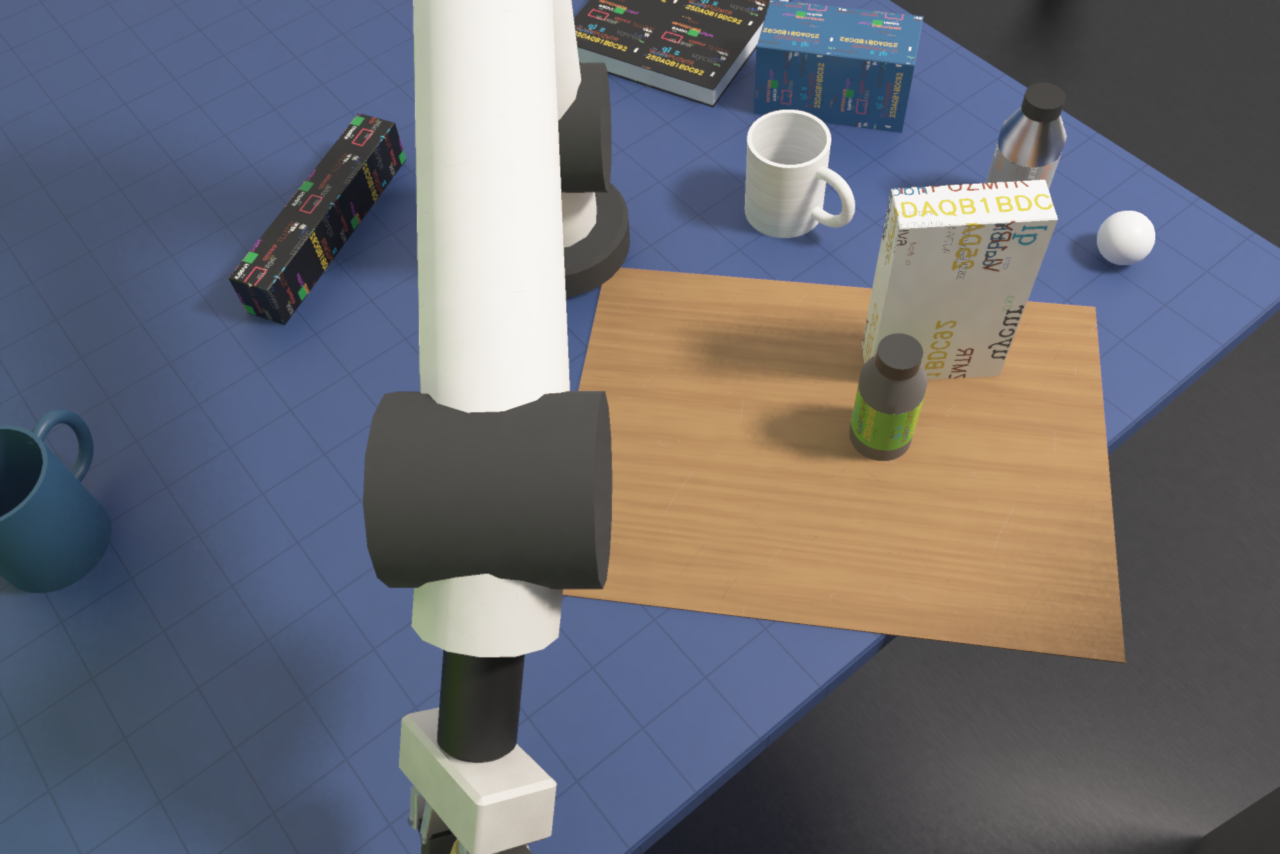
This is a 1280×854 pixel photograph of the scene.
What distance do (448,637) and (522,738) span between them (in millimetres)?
231

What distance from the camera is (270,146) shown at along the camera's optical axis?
103.8 cm

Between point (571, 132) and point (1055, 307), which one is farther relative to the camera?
point (1055, 307)

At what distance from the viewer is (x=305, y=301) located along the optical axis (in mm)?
933

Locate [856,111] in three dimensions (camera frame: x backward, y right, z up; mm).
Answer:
(-997, 193, 281)

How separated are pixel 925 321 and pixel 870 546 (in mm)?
164

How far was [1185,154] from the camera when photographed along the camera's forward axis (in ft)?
7.411

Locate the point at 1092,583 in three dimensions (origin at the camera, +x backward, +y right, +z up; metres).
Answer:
(-0.758, 0.306, -0.106)

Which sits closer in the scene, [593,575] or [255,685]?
[593,575]

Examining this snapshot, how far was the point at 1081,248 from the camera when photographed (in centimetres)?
92.1

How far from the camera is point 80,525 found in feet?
2.557

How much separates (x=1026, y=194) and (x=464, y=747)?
1.599 feet

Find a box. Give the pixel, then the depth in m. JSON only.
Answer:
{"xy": [836, 64], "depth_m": 0.961}

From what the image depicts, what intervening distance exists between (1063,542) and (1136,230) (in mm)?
271

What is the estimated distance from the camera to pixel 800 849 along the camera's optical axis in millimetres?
1567

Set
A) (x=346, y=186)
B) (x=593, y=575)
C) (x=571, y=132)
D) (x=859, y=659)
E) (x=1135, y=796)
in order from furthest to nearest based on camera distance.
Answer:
1. (x=1135, y=796)
2. (x=346, y=186)
3. (x=571, y=132)
4. (x=859, y=659)
5. (x=593, y=575)

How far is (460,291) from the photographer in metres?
0.517

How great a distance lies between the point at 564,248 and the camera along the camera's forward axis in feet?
2.956
